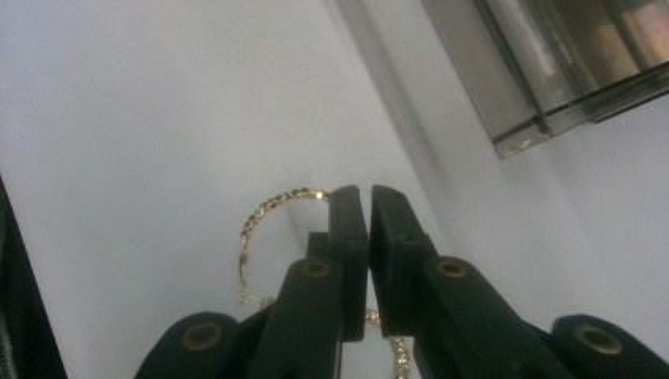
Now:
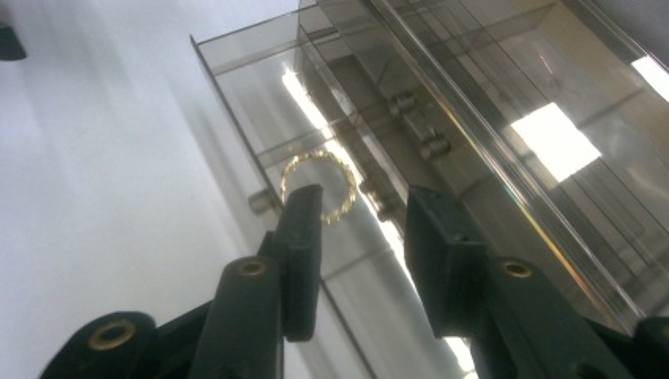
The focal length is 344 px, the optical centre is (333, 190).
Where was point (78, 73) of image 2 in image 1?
out of view
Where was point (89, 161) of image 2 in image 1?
out of view
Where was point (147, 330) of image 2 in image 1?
on the gripper
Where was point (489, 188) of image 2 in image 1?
moved
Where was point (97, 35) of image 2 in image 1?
out of view
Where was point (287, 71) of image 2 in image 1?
out of view
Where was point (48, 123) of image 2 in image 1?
out of view
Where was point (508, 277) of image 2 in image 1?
on the gripper
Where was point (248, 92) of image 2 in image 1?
out of view
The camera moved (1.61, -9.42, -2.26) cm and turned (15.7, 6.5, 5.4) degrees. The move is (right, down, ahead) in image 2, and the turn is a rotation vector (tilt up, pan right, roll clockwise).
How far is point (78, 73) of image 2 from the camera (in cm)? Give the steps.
In image 1: out of view, so can't triangulate
Depth ≈ 23.4 cm
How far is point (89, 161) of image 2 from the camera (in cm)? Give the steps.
In image 1: out of view, so can't triangulate
Depth ≈ 21.2 cm
